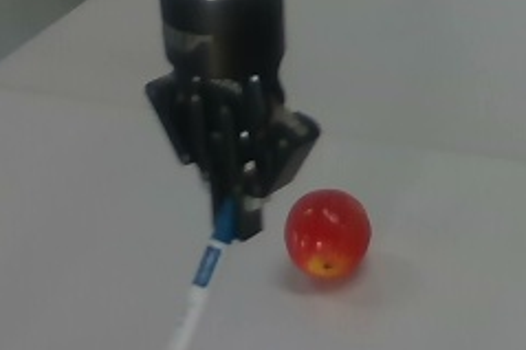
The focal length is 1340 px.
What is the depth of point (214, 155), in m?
0.857
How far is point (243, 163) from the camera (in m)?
0.837
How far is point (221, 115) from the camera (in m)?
0.820
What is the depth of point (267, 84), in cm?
80.5
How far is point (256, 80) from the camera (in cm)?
80.1
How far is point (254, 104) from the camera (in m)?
0.809
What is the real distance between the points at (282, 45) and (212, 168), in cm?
10.1
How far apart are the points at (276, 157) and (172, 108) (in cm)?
9.4
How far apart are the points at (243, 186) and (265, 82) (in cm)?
7.8
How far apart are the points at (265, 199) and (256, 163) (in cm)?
2.4
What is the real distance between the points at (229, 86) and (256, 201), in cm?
8.3
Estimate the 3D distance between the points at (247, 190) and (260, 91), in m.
0.076
